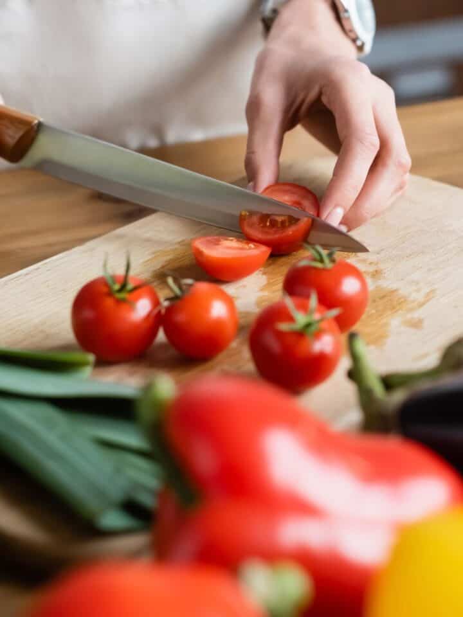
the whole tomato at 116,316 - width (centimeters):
4.4
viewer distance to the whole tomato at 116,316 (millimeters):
638
